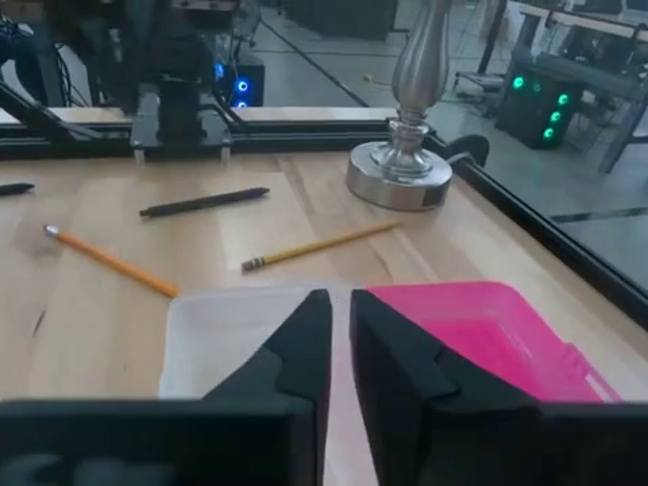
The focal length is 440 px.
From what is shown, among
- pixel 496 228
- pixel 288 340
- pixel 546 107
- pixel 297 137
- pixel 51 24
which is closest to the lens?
pixel 288 340

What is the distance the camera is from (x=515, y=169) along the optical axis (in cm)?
294.4

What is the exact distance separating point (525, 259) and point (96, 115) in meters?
0.598

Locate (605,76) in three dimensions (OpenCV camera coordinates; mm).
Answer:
(1872, -1112, 2967)

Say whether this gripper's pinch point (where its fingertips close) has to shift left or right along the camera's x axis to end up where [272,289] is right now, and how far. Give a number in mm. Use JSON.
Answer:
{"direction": "left", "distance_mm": 45}

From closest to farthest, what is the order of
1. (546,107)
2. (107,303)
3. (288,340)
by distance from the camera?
(288,340) < (107,303) < (546,107)

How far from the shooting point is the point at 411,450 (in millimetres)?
71

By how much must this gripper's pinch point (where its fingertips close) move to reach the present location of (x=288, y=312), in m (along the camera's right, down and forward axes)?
(-0.034, 0.036, 0.231)

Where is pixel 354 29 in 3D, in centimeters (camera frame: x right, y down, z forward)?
(34.4, -246.7, 501.8)

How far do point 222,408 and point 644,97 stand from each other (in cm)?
359.6

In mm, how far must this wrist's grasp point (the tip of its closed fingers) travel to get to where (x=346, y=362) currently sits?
216

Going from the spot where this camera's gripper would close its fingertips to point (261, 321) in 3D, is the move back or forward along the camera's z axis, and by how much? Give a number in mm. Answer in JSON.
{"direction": "forward", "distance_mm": 226}

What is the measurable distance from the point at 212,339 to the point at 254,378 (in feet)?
0.877

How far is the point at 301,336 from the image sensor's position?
0.078m

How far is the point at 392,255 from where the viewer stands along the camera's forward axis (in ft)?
1.429

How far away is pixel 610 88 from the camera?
294.8 cm

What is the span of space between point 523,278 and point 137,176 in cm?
43.6

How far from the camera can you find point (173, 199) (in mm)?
474

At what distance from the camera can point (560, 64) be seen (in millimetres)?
3210

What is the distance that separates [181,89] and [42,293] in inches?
11.79

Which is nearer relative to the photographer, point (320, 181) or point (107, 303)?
point (107, 303)

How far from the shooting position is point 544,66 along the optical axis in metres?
3.218

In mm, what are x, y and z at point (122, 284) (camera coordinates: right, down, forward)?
(-168, 34, 355)

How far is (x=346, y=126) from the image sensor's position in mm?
675

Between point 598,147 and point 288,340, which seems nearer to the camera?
point 288,340

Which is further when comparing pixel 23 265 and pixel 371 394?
pixel 23 265

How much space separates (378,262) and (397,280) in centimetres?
2.8
